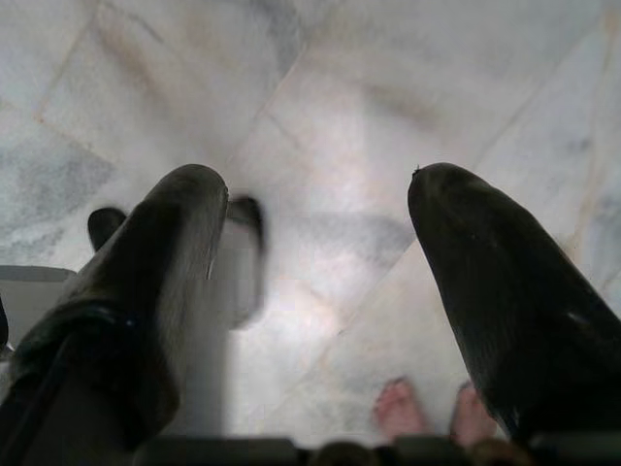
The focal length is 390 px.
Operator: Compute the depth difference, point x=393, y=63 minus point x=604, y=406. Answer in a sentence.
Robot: Point x=393, y=63 is 51.8 cm farther back.
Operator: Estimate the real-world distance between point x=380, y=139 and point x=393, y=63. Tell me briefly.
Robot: approx 11.6 cm
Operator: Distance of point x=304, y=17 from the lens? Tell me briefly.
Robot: Approximately 57.2 cm.
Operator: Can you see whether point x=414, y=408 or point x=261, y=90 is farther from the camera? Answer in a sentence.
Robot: The farther one is point x=414, y=408.
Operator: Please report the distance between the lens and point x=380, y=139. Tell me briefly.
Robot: Estimated at 61.1 cm.
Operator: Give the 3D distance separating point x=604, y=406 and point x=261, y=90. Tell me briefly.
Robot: Looks like 58.1 cm.
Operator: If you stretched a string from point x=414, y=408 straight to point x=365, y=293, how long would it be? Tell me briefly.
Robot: 23.7 cm or so.
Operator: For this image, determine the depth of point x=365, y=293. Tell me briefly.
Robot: Close to 65.1 cm.
